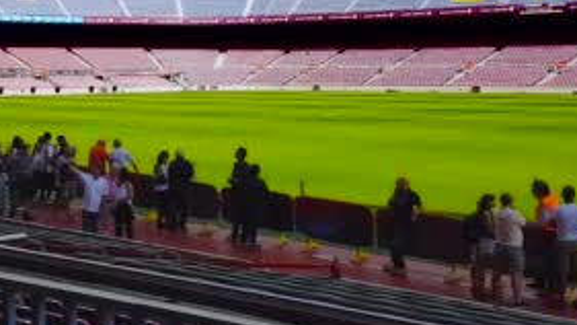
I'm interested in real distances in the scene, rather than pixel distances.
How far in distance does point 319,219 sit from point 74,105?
3307cm

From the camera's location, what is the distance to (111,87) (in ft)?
211

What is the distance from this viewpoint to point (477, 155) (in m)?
28.4

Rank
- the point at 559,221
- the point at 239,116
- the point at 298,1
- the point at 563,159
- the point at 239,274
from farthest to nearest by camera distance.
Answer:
the point at 298,1 > the point at 239,116 > the point at 563,159 > the point at 559,221 > the point at 239,274

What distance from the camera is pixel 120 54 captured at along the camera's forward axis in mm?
72136

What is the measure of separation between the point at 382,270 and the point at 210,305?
30.9 feet

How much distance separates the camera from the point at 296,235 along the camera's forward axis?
18.6m

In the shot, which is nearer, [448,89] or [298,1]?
[448,89]

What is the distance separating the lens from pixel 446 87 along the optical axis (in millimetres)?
59414

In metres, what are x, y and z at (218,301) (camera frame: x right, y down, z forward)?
(-0.45, 0.89, 6.35)

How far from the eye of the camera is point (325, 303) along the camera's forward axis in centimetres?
627

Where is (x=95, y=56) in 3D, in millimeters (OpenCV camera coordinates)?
(-14042, -7698, 70766)

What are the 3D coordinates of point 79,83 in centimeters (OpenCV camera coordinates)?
(-1370, -517, 6356)

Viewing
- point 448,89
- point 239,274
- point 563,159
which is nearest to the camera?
point 239,274

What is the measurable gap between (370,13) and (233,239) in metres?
51.4

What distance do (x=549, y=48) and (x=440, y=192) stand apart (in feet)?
139

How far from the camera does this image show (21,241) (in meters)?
8.25

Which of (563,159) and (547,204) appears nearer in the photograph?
(547,204)

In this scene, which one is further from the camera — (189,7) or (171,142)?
(189,7)

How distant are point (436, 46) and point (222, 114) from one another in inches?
1087

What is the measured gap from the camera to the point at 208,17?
7315cm

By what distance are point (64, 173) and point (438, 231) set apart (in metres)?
8.72

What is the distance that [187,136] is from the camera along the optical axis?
3423 centimetres
